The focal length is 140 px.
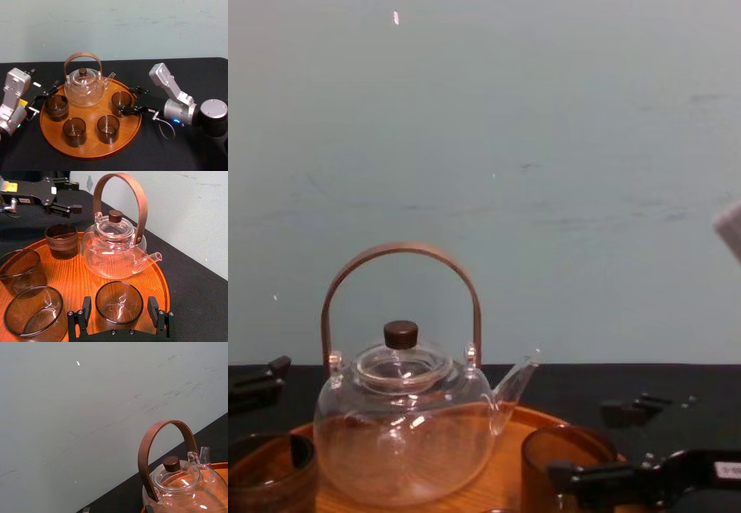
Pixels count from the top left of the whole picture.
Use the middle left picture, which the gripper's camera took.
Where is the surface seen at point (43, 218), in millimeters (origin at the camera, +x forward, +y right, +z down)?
(494, -253, -144)

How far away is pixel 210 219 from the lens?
0.324 meters

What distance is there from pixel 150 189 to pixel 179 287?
0.310 metres

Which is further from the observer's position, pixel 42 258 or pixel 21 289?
pixel 42 258

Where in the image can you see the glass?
[119,303]

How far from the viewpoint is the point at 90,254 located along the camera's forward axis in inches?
10.72

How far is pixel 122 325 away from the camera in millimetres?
162

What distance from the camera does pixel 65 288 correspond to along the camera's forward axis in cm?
27.0

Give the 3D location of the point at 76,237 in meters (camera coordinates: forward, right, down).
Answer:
(0.318, -0.086, -0.047)

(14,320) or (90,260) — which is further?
(90,260)

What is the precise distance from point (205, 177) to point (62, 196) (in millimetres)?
611

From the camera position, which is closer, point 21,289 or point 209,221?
point 21,289

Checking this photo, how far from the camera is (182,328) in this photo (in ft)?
0.757

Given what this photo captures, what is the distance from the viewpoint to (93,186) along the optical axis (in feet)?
2.311

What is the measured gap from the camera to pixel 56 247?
0.302 m

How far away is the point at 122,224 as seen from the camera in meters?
0.276

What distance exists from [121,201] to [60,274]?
1.340 ft

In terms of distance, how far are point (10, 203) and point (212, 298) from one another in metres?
0.453
